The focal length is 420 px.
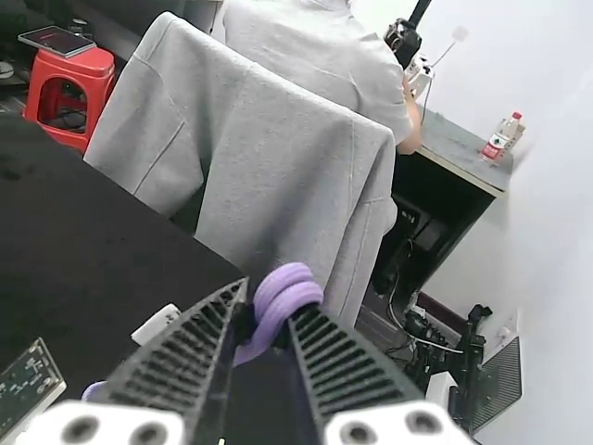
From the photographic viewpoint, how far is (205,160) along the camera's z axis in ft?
2.748

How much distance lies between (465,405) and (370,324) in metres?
0.501

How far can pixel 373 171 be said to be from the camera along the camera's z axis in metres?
0.747

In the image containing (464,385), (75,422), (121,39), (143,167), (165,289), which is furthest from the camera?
(121,39)

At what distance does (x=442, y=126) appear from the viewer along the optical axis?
77.72 inches

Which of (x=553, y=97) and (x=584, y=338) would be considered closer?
(x=584, y=338)

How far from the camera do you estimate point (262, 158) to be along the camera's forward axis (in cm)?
76.0

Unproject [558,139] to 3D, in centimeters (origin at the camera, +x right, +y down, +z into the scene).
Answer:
(109.8, -32.4, 173.1)

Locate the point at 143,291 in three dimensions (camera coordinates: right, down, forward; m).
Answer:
(-0.191, 0.094, 0.544)

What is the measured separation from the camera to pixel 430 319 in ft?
6.565

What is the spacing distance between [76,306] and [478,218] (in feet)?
5.684

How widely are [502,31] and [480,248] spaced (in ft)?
3.066

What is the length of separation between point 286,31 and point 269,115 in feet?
0.673

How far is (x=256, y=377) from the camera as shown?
1.641ft

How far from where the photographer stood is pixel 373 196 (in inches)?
30.41

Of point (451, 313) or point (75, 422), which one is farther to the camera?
point (451, 313)

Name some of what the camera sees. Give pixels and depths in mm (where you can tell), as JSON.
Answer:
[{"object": "red stool", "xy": [65, 83]}, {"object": "grey jacket", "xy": [242, 158], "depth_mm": 771}]

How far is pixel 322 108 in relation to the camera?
0.701 m
